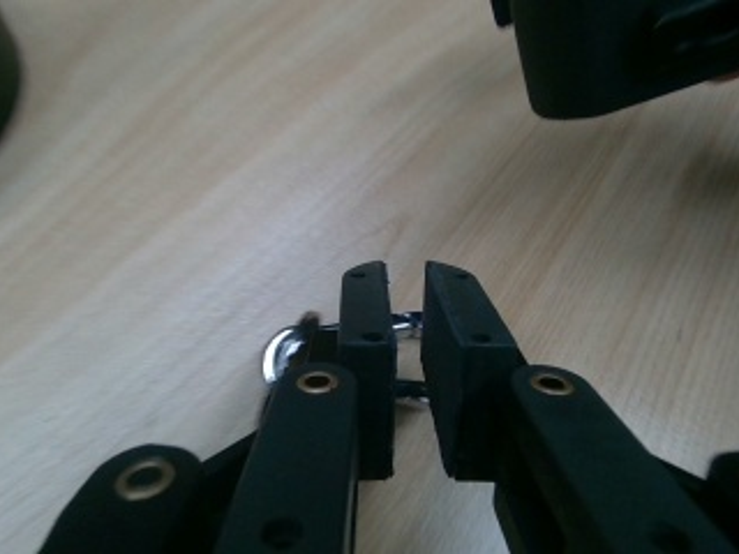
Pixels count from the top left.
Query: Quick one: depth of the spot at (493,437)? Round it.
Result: 7 cm.
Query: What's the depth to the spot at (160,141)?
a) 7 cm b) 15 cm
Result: b
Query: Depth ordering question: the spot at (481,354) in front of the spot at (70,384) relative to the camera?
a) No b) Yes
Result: b
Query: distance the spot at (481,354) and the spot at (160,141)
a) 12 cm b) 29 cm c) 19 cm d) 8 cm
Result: a
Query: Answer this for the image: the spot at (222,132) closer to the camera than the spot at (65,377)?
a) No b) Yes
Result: a
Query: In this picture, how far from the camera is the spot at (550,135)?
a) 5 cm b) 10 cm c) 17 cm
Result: c
